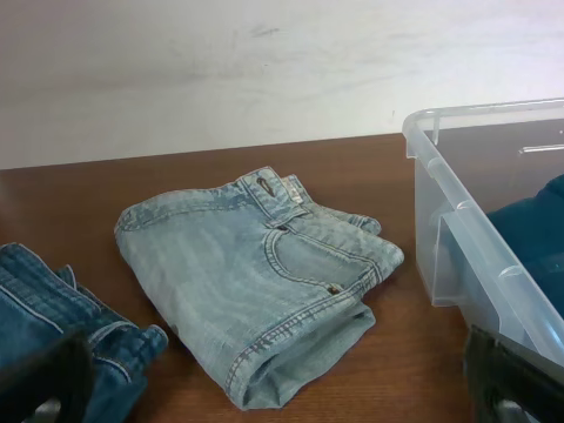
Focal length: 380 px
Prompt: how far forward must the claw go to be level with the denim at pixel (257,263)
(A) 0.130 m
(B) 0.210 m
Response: B

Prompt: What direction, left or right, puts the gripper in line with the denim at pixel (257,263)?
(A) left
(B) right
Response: A

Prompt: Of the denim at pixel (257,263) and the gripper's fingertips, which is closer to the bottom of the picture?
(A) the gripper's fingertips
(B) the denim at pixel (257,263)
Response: A

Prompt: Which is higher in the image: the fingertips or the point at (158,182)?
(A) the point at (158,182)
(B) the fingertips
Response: A

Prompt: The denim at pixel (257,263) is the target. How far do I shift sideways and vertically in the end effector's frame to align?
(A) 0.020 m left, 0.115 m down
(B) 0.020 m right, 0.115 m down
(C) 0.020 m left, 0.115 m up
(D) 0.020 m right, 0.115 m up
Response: A

